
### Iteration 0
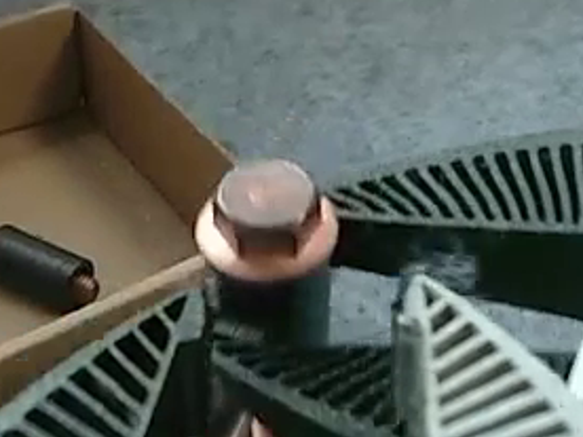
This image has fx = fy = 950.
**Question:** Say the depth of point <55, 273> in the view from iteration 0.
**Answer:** Around 12.2in

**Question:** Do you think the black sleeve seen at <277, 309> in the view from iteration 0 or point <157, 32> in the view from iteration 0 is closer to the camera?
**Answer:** The black sleeve seen at <277, 309> in the view from iteration 0


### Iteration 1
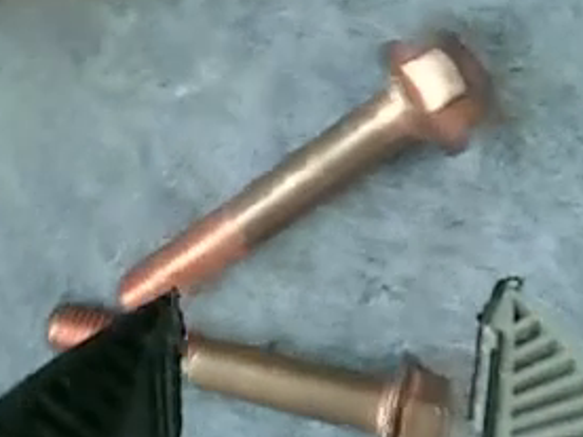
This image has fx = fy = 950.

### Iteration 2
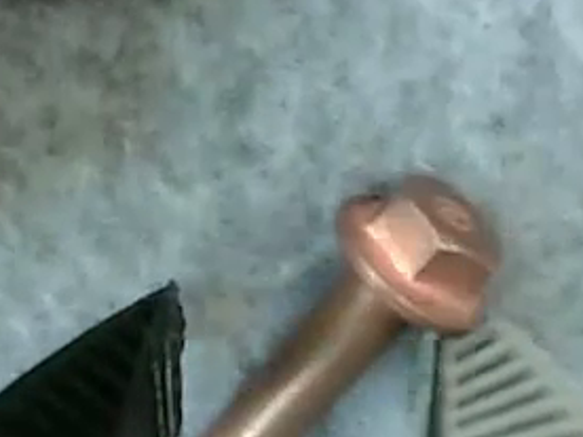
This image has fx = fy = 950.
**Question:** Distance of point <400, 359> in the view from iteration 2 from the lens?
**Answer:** Around 5.0in

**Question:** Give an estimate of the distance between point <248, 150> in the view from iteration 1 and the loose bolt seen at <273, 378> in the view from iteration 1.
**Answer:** Around 1.7in


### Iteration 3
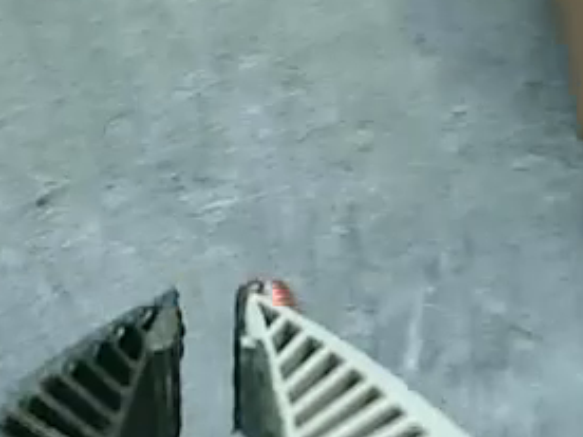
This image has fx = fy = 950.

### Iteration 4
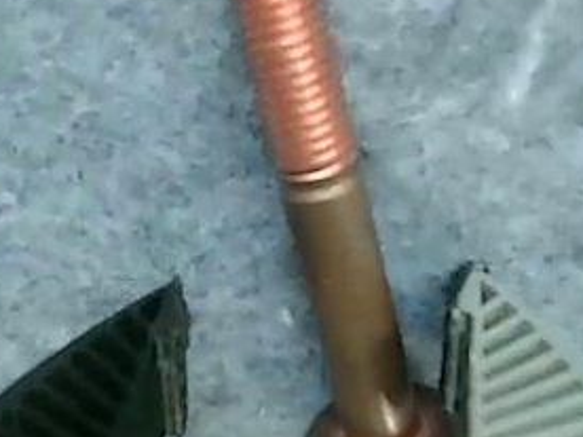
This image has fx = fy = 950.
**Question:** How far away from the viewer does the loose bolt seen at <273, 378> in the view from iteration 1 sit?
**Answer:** Around 7.1in


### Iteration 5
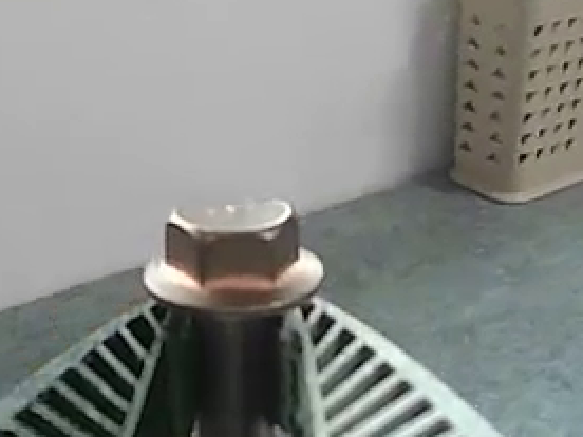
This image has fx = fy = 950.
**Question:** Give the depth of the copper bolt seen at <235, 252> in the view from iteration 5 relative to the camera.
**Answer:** Around 4.8in

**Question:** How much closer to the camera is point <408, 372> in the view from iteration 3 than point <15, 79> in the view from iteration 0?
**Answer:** 6.7in

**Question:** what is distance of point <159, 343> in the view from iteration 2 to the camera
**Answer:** Around 4.6in

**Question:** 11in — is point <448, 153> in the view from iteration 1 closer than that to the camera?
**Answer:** Yep

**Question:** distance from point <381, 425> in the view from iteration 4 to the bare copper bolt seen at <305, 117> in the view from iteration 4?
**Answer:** Around 1.7in

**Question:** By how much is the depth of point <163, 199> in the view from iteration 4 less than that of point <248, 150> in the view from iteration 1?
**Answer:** 2.0in

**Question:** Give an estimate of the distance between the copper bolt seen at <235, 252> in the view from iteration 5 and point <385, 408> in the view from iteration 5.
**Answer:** Around 1.1in

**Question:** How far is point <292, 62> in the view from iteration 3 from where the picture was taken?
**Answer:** Around 9.5in

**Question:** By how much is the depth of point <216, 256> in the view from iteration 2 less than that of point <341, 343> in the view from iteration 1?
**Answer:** 2.2in

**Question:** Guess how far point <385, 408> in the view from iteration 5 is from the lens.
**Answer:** Around 4.2in

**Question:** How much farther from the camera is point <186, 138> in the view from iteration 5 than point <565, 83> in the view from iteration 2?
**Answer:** 18.7in

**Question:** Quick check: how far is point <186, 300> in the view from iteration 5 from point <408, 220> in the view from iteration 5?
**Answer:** Around 22.0in

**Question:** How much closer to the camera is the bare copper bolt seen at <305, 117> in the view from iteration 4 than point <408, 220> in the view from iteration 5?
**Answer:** 22.3in

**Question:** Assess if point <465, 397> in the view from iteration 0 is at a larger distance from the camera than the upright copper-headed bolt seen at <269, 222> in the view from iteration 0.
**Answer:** Nope

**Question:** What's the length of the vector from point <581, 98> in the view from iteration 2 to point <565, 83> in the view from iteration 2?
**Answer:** Around 0.1in

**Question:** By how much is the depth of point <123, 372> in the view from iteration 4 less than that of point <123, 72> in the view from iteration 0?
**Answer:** 9.7in

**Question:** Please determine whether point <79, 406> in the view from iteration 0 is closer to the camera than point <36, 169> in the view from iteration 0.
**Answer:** Yep

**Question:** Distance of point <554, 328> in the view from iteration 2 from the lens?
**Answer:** Around 5.0in

